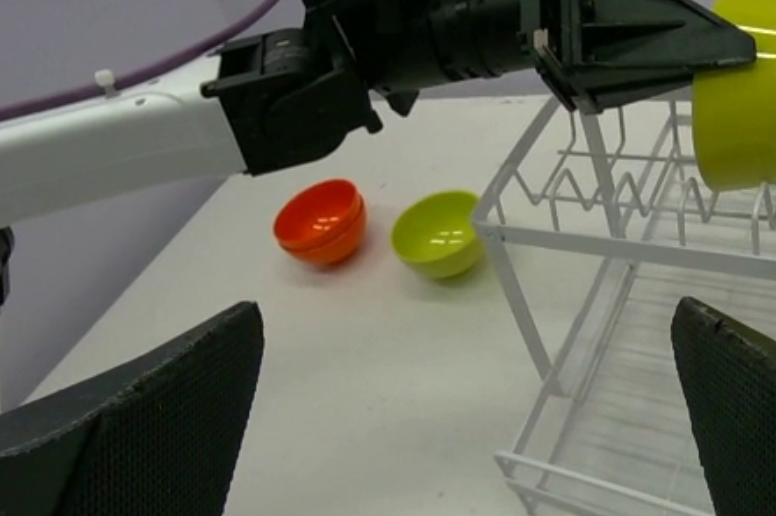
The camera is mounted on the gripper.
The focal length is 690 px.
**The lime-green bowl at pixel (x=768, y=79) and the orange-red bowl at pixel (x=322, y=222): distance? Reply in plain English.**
About 24.9 inches.

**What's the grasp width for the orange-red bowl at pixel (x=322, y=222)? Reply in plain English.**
Close to 4.1 inches.

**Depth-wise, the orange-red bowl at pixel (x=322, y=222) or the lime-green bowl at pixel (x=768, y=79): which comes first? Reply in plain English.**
Pretty sure it's the lime-green bowl.

